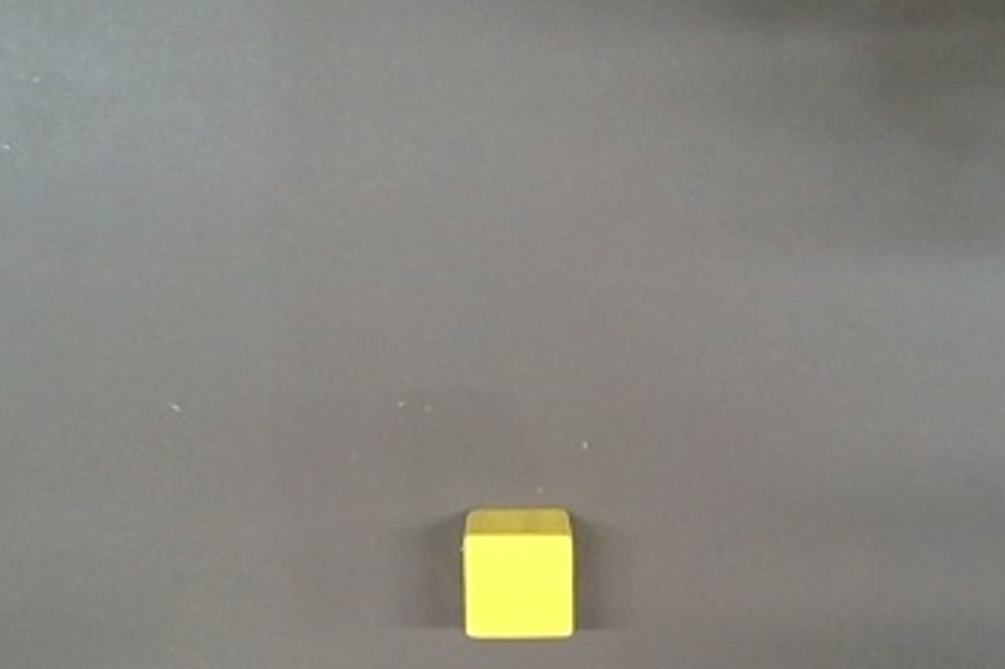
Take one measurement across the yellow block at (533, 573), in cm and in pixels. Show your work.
Actual span ≈ 5.2 cm
Edge pixels: (461, 573), (576, 573)
Apparent span = 576 − 461 = 115 px
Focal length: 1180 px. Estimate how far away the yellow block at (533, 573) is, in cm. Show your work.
Distance from the camera = focal length × actual span / apparent span = 1180 × 5.2 / 115 = 53.4 cm
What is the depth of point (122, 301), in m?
0.562
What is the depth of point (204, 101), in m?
0.544
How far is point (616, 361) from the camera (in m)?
0.563
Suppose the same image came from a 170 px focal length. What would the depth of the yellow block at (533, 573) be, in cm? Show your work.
Distance from the camera = focal length × actual span / apparent span = 170 × 5.2 / 115 = 7.7 cm
